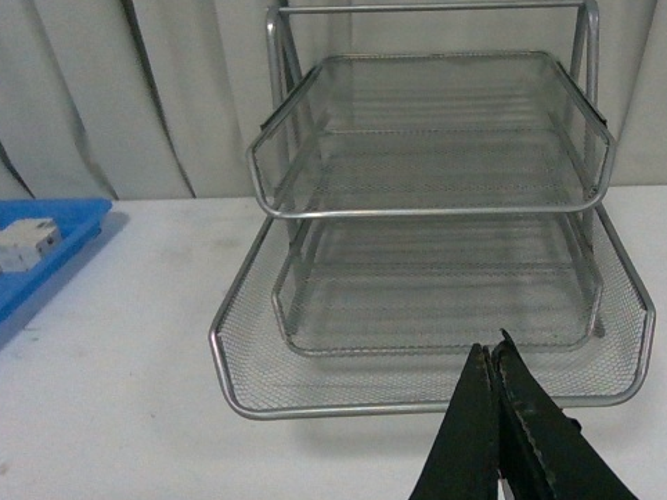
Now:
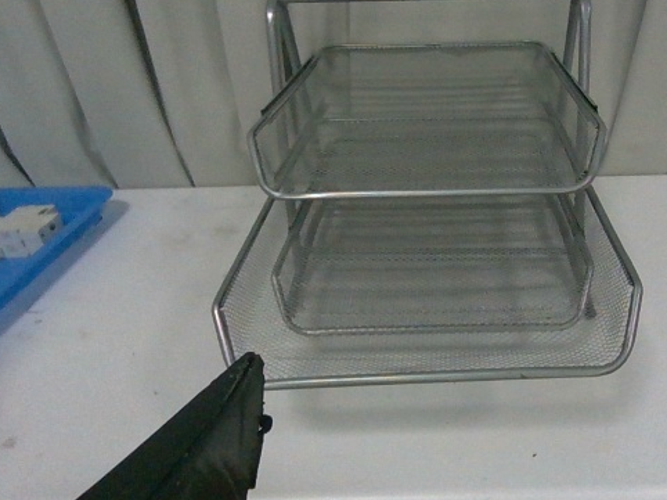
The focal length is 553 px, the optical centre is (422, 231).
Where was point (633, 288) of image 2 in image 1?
[646, 313]
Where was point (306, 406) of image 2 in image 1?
[306, 432]
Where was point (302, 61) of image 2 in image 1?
[303, 72]
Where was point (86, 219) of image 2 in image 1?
[85, 232]
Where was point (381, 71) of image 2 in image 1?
[384, 81]
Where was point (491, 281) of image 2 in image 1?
[497, 298]
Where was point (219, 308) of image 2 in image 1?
[216, 333]
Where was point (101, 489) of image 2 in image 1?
on the gripper
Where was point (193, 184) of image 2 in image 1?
[193, 195]
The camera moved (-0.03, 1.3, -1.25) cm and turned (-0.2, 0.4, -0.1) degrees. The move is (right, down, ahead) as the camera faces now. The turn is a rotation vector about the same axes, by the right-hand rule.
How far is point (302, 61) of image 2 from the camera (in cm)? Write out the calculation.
In image 1: (303, 72)
Lens distortion: small
Corrected for the turn = (303, 72) rotated by (0.2, -0.4, 0.1) degrees = (299, 69)
Parallax in y = 69 − 61 = 8 px, too small to triangulate
Depth ≈ 65.6 cm
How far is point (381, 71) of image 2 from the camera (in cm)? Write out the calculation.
In image 1: (384, 81)
Lens distortion: small
Corrected for the turn = (384, 81) rotated by (0.2, -0.4, 0.1) degrees = (380, 79)
Parallax in y = 79 − 71 = 8 px, too small to triangulate
Depth ≈ 67.1 cm
